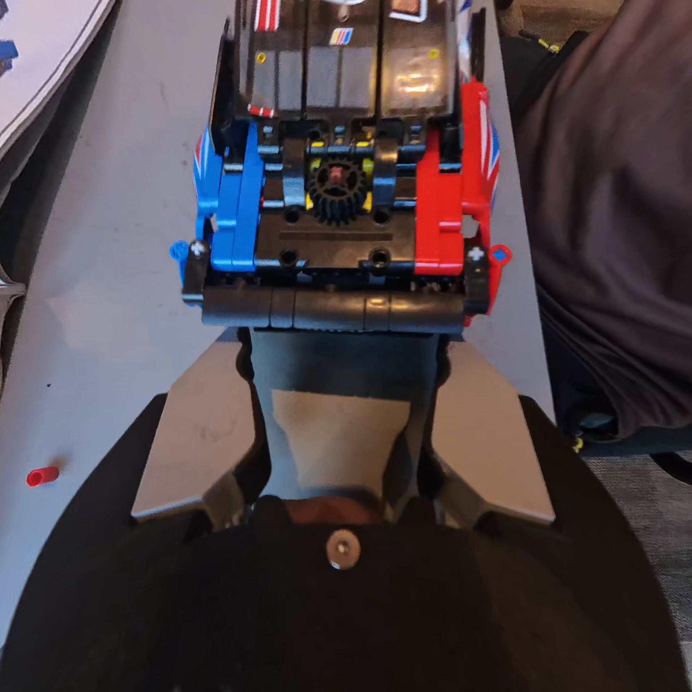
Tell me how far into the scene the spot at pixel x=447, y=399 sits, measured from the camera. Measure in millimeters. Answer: Approximately 86 mm.
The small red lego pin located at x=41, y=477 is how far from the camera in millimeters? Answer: It's about 135 mm away.
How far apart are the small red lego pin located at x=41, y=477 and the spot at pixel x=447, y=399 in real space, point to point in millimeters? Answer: 184 mm or so.
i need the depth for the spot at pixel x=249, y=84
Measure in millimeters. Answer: Maybe 94 mm.
